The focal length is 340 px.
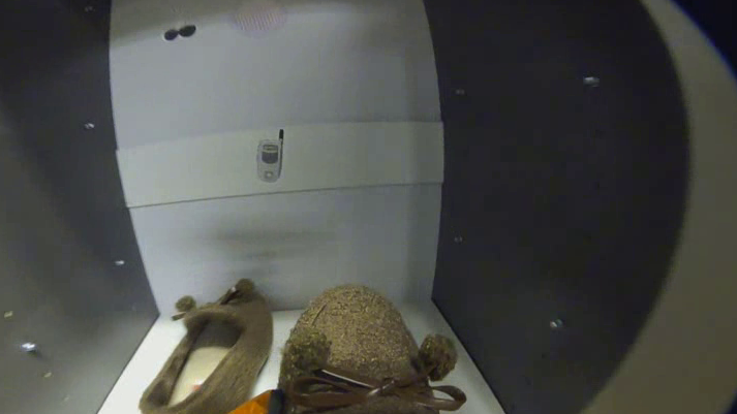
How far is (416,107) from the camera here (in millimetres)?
340

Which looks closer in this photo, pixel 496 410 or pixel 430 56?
pixel 496 410

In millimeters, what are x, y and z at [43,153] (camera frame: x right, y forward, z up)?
(-243, 171, 62)

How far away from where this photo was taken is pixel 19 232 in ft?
0.46

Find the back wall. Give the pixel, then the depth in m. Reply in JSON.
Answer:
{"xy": [286, 61], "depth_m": 0.302}

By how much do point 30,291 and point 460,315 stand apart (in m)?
0.39

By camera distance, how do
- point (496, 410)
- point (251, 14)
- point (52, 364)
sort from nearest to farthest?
point (52, 364) < point (496, 410) < point (251, 14)

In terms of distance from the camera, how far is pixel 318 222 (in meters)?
0.36

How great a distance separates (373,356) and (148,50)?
374 millimetres

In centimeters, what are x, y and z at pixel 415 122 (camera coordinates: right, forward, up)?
(5.1, 34.3, 10.1)

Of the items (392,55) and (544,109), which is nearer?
(544,109)

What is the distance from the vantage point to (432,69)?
1.085ft

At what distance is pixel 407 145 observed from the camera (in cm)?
34.8

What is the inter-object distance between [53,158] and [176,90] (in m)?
0.15

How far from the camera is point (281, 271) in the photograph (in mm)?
366

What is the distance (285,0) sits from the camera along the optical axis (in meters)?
0.28

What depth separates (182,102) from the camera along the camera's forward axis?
29.1 centimetres

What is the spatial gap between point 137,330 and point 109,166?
21.3 cm
